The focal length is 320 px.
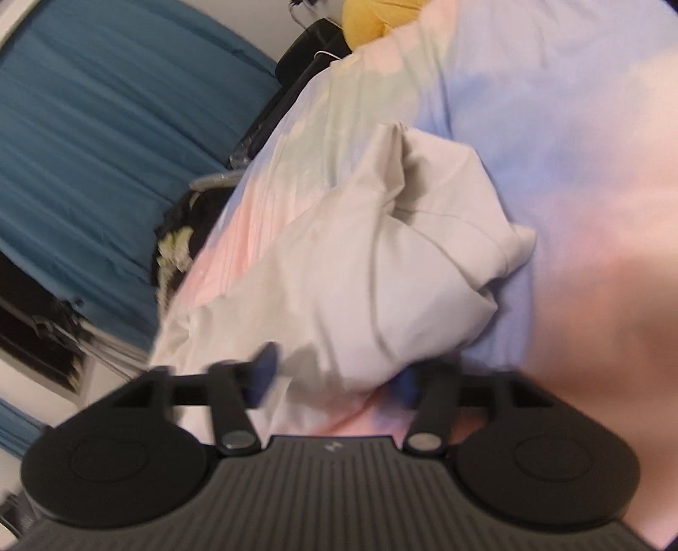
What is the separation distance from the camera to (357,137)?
10.77 inches

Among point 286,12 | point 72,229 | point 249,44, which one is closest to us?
point 286,12

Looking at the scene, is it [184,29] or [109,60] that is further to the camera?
[184,29]

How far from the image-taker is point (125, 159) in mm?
1271

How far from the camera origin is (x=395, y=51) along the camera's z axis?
311mm

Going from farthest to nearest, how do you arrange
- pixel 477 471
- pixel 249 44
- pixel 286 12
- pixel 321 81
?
pixel 249 44 > pixel 286 12 > pixel 321 81 > pixel 477 471

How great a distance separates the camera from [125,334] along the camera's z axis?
1.248 meters

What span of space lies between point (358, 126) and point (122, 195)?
4.982 feet

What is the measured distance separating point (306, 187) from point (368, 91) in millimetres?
134

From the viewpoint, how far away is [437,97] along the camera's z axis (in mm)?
206

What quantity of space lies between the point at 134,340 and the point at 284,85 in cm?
146.8

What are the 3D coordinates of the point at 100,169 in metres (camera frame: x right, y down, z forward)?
(-1.168, -0.532, 1.217)

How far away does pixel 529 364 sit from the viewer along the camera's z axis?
0.333ft

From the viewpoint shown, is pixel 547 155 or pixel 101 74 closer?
pixel 547 155

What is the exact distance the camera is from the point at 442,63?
21.3 centimetres

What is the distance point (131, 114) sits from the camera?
1.210 metres

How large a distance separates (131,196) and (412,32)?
1534 mm

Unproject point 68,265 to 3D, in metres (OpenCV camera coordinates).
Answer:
(-1.332, -0.044, 1.193)

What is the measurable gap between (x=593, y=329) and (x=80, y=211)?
180.6 centimetres

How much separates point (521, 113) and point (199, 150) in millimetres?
1598

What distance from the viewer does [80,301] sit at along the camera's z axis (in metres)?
1.023

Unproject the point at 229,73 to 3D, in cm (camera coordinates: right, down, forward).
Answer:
(-55.3, -109.3, 140.5)

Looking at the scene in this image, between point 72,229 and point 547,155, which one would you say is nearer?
point 547,155
